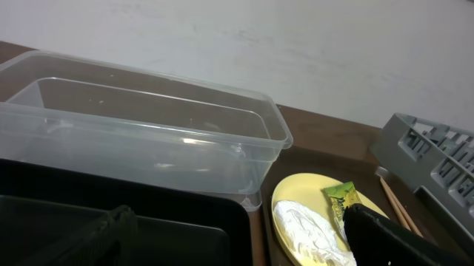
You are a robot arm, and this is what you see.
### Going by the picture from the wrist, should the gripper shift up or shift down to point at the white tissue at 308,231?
Shift down.

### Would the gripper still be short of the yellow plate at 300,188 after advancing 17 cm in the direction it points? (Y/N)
Y

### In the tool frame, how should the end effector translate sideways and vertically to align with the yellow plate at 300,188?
The gripper should go 9.5 cm right and 16.5 cm down.

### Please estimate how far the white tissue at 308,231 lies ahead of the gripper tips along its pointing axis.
That'd be 12.5 cm.

